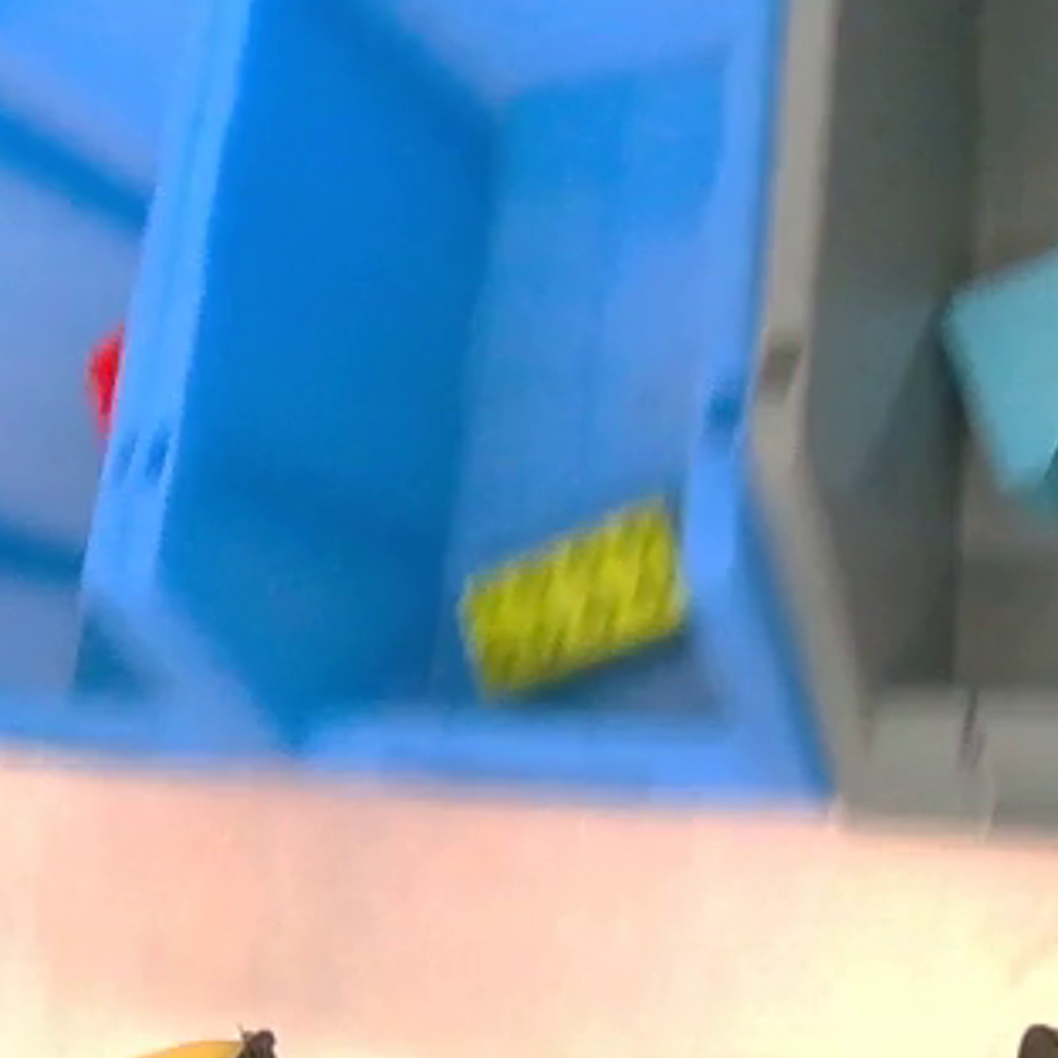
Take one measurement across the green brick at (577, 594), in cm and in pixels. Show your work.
Real span ~ 3.8 cm
Endpoints: (555, 541), (608, 665)
Span in the image = sqrt((608 - 555)**2 + (665 - 541)**2) = 135 px
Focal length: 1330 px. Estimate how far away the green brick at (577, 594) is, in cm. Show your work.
Distance from the camera = focal length * real span / span in the image = 1330 * 3.8 / 135 = 37.4 cm
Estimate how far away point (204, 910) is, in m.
0.416
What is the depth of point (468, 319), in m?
0.407
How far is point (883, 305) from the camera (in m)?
0.274
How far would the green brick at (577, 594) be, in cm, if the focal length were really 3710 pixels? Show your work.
Distance from the camera = focal length * real span / span in the image = 3710 * 3.8 / 135 = 104.4 cm
